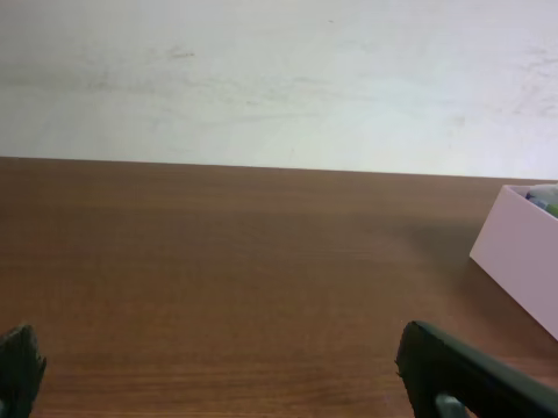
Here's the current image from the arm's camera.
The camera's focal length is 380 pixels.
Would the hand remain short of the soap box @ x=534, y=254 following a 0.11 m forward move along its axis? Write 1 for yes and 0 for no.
1
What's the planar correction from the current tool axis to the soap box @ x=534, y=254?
right by 0.296 m; down by 0.123 m
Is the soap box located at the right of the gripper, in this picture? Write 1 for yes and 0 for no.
1
